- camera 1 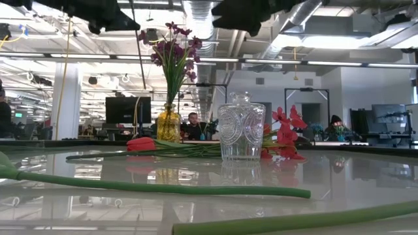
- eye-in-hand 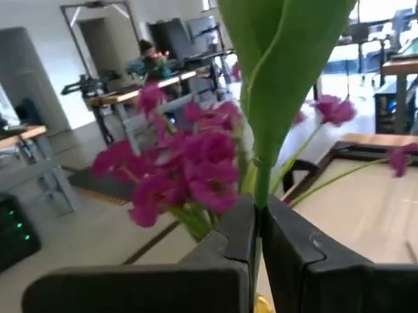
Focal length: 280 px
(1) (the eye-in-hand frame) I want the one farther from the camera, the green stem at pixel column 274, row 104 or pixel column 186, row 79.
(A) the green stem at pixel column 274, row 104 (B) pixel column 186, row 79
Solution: B
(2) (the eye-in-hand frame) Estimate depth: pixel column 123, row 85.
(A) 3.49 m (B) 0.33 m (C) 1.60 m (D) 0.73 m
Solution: A
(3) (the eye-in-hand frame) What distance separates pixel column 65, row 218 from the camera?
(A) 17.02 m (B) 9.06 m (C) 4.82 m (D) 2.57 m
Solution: D
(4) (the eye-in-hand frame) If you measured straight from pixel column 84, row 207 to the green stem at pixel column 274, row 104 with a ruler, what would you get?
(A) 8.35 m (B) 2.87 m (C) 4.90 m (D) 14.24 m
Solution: B
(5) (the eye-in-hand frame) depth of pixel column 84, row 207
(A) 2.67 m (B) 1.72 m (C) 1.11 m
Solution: A
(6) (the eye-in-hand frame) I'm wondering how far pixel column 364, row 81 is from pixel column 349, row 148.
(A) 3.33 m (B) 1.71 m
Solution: A
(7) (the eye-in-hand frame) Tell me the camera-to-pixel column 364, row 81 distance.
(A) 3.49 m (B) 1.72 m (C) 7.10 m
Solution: A
